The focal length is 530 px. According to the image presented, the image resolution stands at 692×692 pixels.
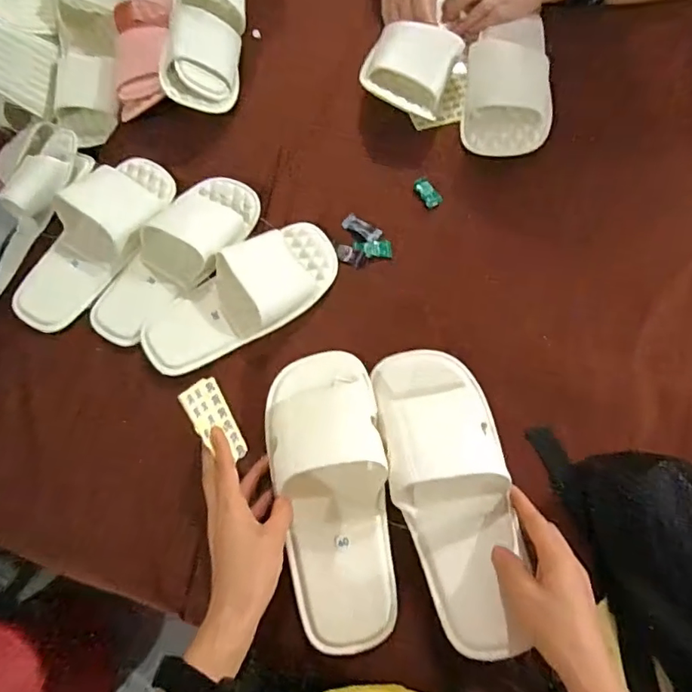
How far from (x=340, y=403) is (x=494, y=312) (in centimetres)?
20.3

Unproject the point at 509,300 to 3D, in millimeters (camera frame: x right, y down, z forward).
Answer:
(184, -53, 591)

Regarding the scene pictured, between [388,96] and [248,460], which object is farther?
[388,96]

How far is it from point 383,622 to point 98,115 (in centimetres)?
72.1

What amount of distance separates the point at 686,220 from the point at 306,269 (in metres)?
0.460

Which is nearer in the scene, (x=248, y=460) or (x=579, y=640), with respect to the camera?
(x=579, y=640)

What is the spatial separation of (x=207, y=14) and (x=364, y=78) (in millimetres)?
213

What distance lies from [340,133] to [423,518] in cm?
48.7

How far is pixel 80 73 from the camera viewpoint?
0.689m

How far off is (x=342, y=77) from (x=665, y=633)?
72.7 cm

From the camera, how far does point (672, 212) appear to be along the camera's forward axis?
634mm

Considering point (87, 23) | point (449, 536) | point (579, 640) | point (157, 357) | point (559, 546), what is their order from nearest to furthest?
point (579, 640) → point (559, 546) → point (449, 536) → point (157, 357) → point (87, 23)

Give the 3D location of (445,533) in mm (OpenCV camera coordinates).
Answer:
(93, 174, 504)

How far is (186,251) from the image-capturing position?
1.905ft

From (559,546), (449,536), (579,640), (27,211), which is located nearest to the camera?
(579,640)

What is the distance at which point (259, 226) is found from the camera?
0.622m

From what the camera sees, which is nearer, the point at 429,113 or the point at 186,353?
the point at 186,353

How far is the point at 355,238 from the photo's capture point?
62.3 centimetres

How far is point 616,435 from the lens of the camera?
1.763 feet

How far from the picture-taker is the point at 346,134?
68.5 centimetres

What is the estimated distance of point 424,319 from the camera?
594 millimetres

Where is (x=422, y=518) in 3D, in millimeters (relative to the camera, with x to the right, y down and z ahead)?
(73, 163, 513)

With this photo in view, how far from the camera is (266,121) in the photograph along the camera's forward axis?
692 mm
